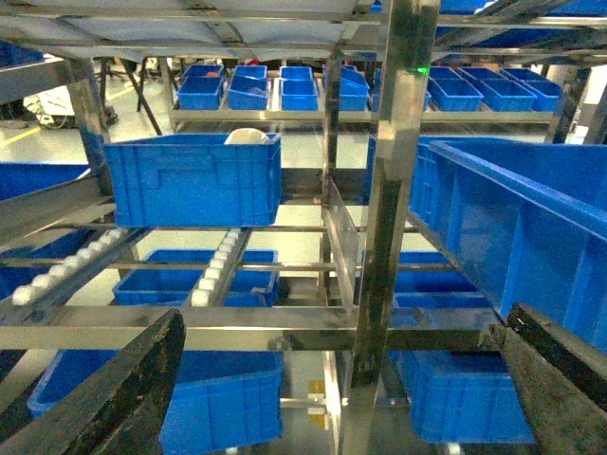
Q: Estimate the distance between the camera and the surface at (356, 386). [cm] Round it. Digits only.
A: 49
Q: From this vantage point, how far off is the surface at (307, 187) (cm)? Round it. Digits only.
A: 114
Q: In terms of distance from the camera, does the surface at (519, 197) exceed the surface at (561, 309)? Answer yes or no.
A: Yes.
Q: How far back from the lens is the surface at (341, 235) (cm)? Round it. Digits only.
A: 74
Q: Estimate the distance between the camera and the surface at (571, 104). [cm] Round it. Digits only.
A: 107
Q: please estimate depth for the surface at (96, 376)
[cm] Round it. Digits only.
A: 7
